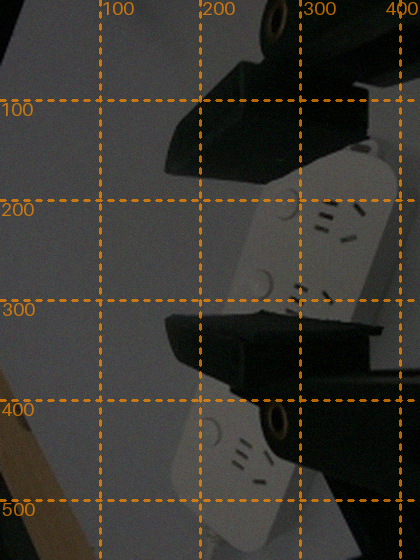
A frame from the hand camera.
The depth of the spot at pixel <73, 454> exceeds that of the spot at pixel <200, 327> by 27 centimeters.
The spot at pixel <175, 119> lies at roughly 32 centimeters from the camera.
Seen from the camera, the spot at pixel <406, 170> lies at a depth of 22 centimeters.
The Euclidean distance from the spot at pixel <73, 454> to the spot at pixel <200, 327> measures 32 centimeters.
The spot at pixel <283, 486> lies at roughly 22 centimeters from the camera.
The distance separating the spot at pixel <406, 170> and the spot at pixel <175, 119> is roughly 17 centimeters.
